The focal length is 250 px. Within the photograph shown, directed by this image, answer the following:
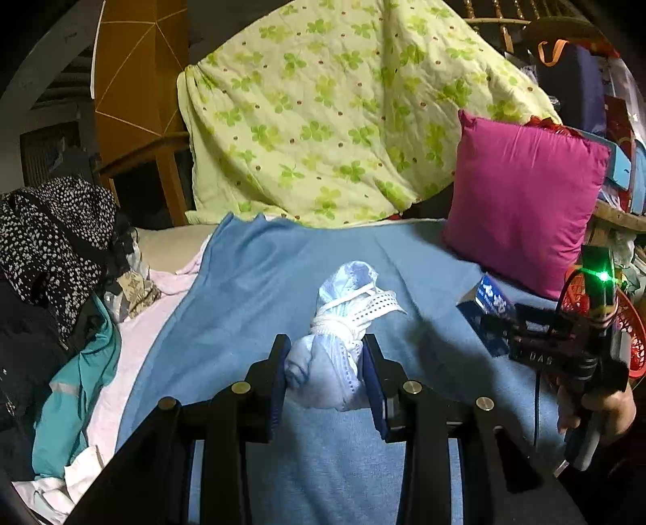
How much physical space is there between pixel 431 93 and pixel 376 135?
32.2 cm

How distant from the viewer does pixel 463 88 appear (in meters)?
0.51

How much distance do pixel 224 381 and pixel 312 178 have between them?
0.79m

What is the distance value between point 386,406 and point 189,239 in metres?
0.82

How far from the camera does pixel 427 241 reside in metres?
0.68

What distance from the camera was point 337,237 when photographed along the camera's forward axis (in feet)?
2.42

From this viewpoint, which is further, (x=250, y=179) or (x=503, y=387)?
(x=250, y=179)

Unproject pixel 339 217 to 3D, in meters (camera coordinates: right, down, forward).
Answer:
(0.061, -0.219, 0.884)

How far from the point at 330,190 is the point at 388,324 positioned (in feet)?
2.09

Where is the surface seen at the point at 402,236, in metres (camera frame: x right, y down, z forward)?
(0.240, -0.123, 0.717)

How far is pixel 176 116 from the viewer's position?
760 mm

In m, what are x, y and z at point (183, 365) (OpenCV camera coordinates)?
(-0.241, 0.154, 0.362)

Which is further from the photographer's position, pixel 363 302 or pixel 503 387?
pixel 503 387

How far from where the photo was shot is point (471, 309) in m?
0.24

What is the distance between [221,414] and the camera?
6.5 cm

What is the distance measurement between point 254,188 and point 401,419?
3.136 ft

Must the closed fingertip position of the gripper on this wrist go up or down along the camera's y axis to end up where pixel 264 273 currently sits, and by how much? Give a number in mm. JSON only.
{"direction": "up", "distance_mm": 45}

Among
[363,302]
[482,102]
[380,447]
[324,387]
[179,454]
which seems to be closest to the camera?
[179,454]

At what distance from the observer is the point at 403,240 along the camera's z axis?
2.240 feet

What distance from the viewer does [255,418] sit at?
7.0 cm

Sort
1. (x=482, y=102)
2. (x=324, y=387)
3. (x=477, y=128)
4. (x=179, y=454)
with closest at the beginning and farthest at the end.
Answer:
(x=179, y=454)
(x=324, y=387)
(x=477, y=128)
(x=482, y=102)

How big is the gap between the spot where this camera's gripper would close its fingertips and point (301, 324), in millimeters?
314

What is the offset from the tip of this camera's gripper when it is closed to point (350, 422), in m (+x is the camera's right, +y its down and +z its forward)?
(0.035, 0.148, 0.143)

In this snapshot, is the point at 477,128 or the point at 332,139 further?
the point at 332,139

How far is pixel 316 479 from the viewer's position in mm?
211

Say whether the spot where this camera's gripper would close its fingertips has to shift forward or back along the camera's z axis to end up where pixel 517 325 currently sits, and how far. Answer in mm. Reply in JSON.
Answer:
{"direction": "forward", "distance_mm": 41}

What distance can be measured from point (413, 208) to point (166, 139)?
1027mm
